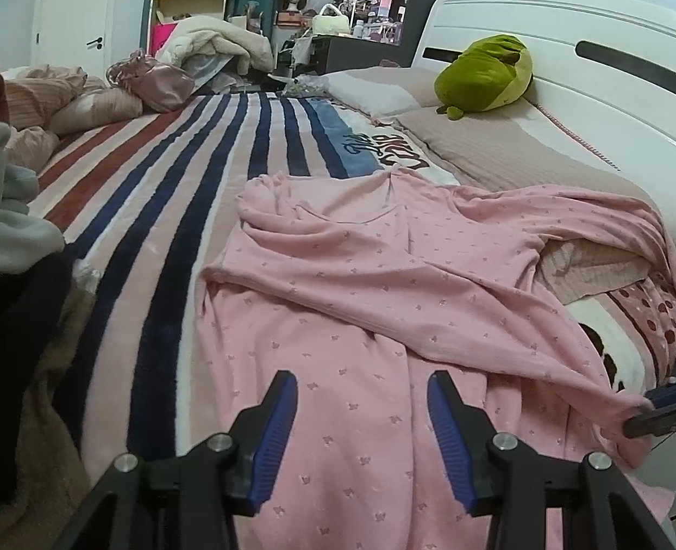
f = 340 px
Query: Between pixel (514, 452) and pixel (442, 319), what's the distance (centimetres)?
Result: 17.9
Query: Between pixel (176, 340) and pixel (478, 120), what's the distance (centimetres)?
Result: 74.1
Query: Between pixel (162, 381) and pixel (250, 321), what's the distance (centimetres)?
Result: 7.7
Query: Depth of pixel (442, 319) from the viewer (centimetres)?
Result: 24.1
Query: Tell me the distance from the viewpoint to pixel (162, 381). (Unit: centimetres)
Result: 18.9
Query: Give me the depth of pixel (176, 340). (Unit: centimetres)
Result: 21.7
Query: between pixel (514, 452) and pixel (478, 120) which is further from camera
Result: pixel (478, 120)
